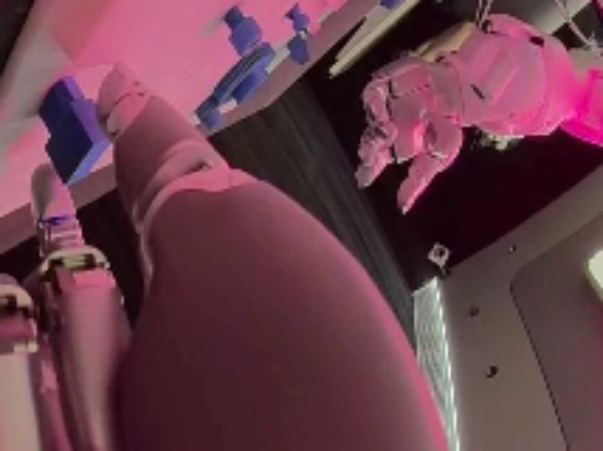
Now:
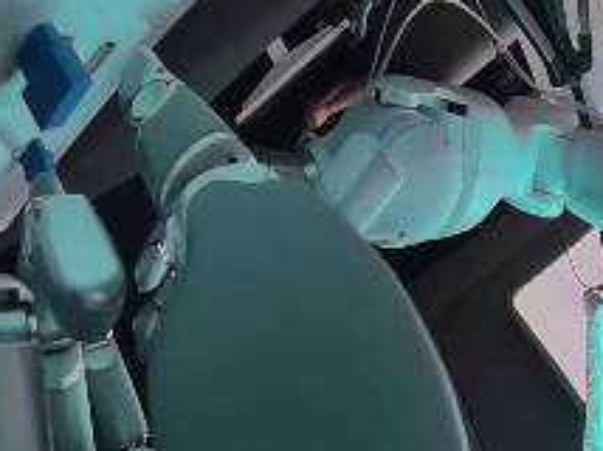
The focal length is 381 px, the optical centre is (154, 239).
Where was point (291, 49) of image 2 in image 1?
[387, 9]
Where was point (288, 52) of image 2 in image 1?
[384, 11]
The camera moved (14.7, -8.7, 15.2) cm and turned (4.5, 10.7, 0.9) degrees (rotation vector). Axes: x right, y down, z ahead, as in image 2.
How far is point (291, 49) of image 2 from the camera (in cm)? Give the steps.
In image 1: (387, 9)
Lens distortion: too large to triangulate
Depth by eye ≈ 139.8 cm
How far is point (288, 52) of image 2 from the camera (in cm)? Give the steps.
In image 1: (384, 11)
Lens distortion: too large to triangulate
Depth by eye ≈ 140.0 cm
